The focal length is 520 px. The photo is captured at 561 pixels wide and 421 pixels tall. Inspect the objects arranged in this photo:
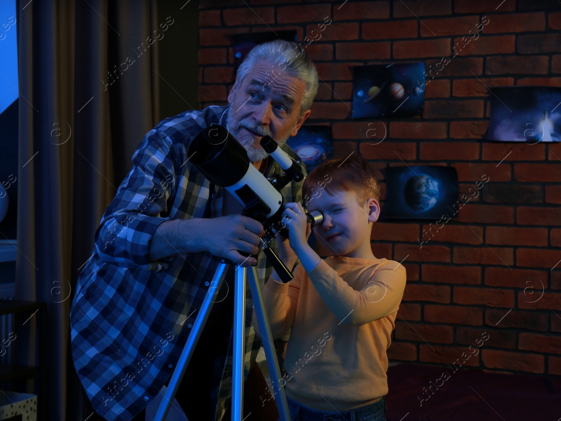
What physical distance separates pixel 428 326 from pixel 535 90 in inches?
42.0

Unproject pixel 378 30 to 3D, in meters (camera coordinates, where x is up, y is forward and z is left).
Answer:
(0.79, 2.30, -0.43)

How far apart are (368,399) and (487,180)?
4.31 ft

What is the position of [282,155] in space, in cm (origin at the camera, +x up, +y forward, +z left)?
(11, 109, 0)

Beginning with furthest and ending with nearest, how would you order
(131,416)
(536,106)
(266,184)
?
1. (536,106)
2. (131,416)
3. (266,184)

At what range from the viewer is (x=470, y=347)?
2.19 meters

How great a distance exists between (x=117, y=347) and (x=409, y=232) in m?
1.35

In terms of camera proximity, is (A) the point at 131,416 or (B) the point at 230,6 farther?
(B) the point at 230,6

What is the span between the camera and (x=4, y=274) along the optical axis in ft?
7.28

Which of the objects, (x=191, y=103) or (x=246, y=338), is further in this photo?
(x=191, y=103)

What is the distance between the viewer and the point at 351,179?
1.25 m

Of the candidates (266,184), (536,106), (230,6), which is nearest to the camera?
(266,184)

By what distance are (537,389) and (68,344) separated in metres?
1.81

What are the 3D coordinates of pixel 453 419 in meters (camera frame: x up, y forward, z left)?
(-0.68, 1.69, -0.56)

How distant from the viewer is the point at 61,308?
2058mm

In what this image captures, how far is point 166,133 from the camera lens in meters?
1.30

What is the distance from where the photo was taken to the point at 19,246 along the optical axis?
1991 millimetres

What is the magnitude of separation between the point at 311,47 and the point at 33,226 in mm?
1392

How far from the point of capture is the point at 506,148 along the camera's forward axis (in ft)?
7.02

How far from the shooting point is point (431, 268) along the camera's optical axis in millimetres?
2234

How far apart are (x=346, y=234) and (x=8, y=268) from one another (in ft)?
5.39

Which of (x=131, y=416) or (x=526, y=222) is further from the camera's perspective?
(x=526, y=222)

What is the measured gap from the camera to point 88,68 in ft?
7.31
